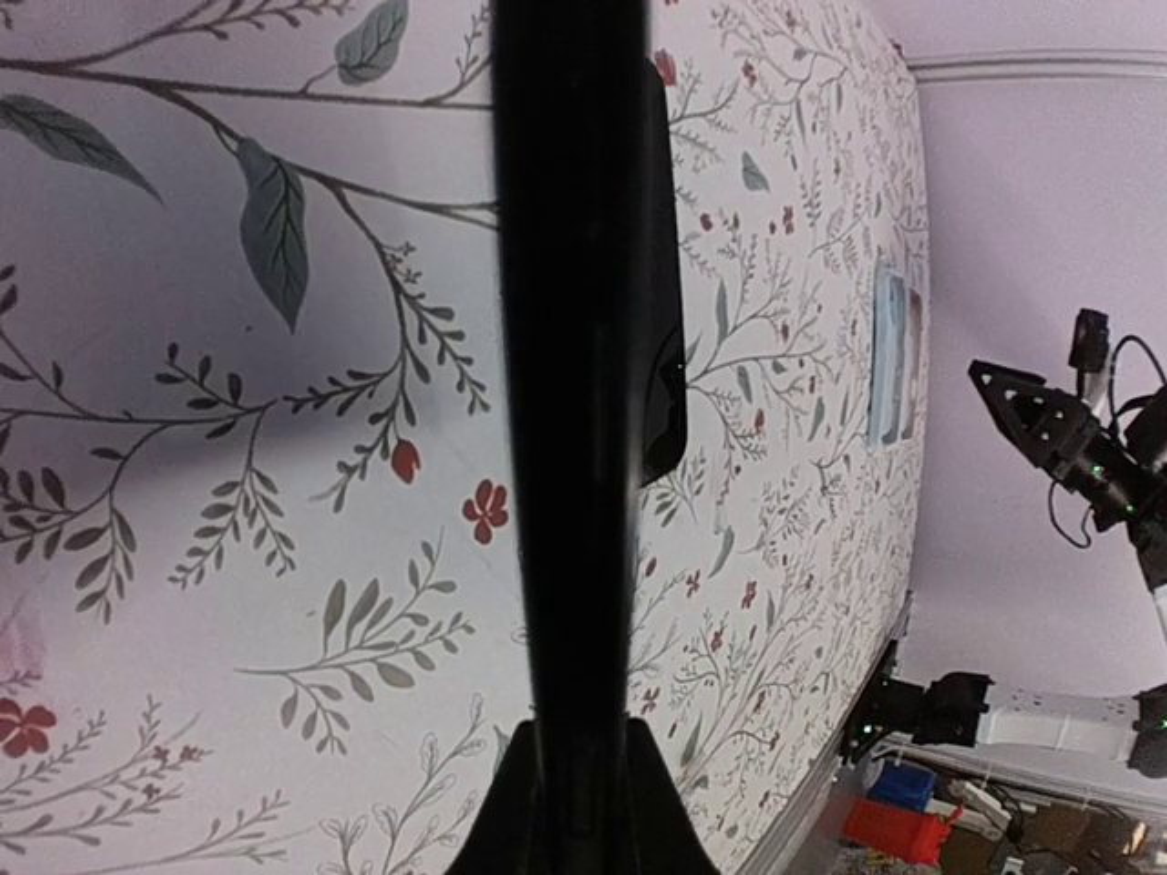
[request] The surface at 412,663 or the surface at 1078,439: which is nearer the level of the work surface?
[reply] the surface at 412,663
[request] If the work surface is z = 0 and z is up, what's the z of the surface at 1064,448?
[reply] 16.7cm
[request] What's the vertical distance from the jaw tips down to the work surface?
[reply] 7.0cm
